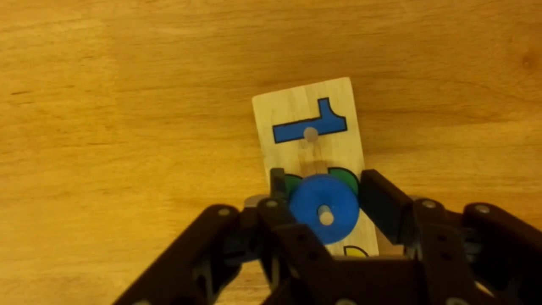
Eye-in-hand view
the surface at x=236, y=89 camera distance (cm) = 18.4
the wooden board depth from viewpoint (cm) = 17.6
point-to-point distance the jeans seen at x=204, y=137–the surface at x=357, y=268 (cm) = Not in this picture.
